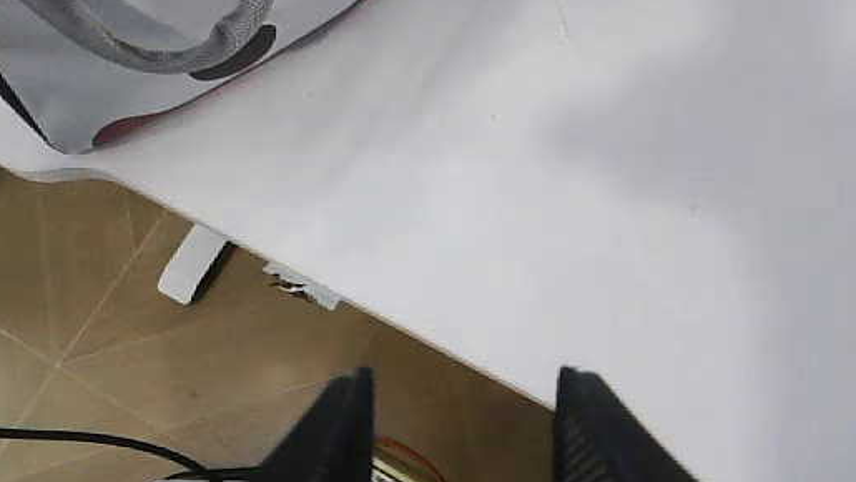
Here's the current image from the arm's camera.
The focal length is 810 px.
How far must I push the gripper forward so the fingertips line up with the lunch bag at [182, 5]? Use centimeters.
31.9

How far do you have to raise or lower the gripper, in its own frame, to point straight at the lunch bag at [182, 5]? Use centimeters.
up by 1.9

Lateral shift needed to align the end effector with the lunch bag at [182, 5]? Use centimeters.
left by 12.8

